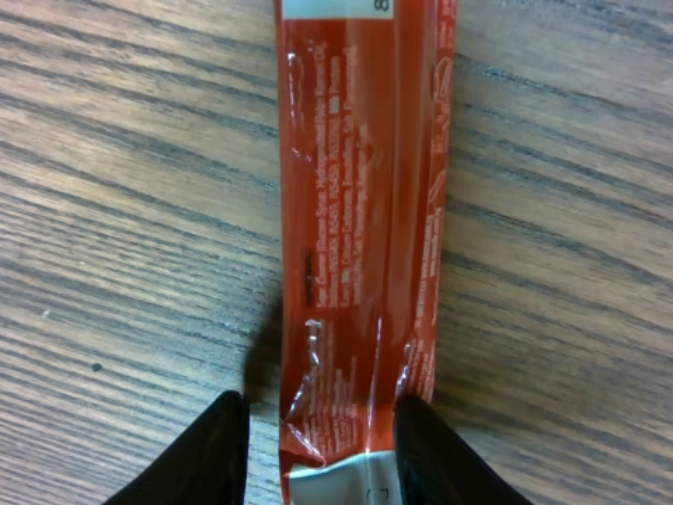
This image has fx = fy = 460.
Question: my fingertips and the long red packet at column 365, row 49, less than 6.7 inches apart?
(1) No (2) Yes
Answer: 2

